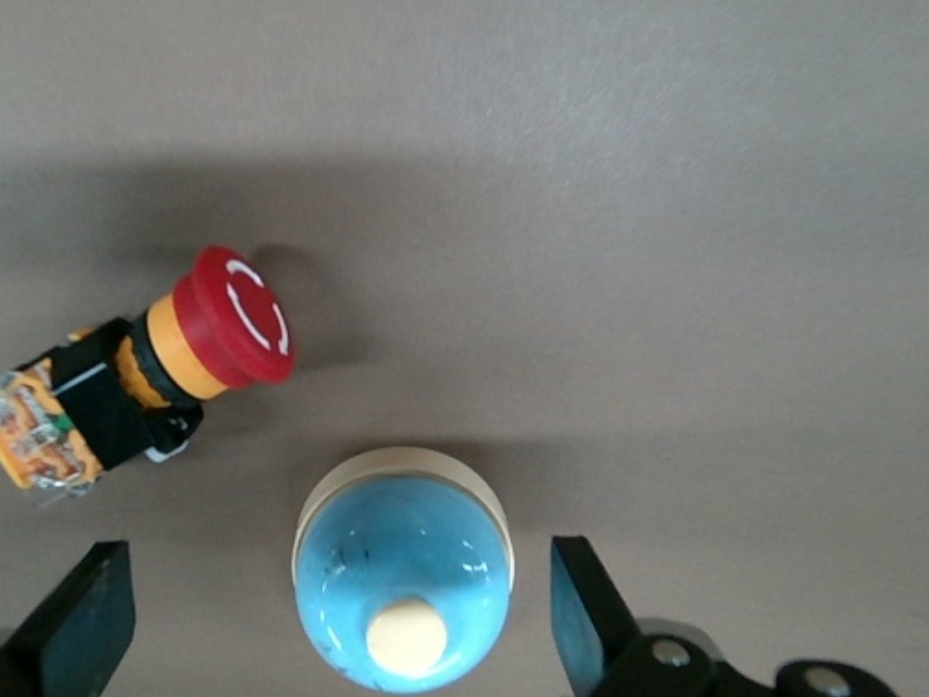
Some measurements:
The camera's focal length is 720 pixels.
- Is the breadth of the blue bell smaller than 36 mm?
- No
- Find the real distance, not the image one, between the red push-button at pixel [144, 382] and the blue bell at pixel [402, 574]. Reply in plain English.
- Approximately 81 mm.
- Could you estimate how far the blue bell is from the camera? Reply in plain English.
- 176 mm.
